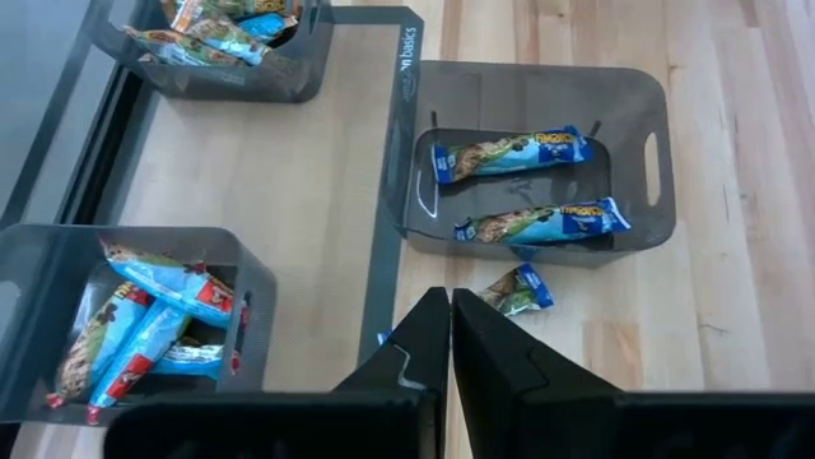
length (the dark grey plastic tray at (481,102)) (mm):
220
the dark grey plastic tray at (481,102) real width (mm):
154
the dark grey plastic tray at (481,102) range from camera (mm):
372
